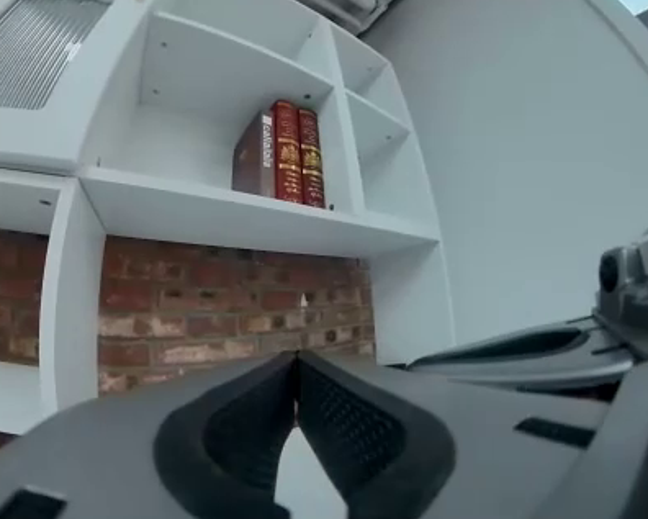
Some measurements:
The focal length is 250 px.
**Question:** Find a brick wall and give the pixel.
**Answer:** [210, 302]

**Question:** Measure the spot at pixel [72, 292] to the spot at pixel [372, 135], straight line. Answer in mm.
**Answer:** 720

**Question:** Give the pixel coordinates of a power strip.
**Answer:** Can't see any power strip.

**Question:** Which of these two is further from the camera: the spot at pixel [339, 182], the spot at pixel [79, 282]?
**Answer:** spot at pixel [339, 182]

